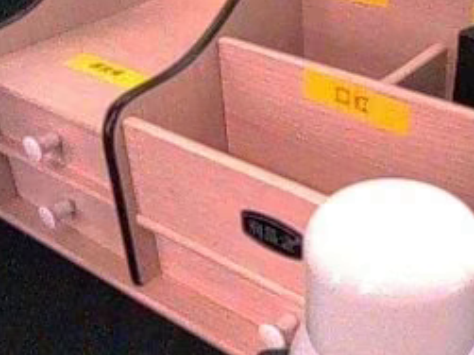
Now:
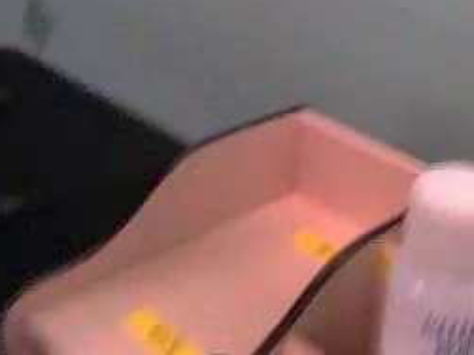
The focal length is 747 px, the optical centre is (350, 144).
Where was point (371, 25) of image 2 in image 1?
out of view
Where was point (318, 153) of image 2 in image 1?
out of view
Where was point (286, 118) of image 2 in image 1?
out of view
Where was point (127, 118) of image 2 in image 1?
out of view
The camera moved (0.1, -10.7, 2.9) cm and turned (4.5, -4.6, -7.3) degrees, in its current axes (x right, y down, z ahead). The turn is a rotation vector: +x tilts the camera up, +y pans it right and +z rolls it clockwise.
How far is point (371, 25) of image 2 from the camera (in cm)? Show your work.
Same point in image 1: out of view, so can't triangulate
Depth by eye ≈ 49.8 cm
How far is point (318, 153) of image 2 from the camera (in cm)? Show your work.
Same point in image 1: out of view, so can't triangulate
Depth by eye ≈ 42.7 cm
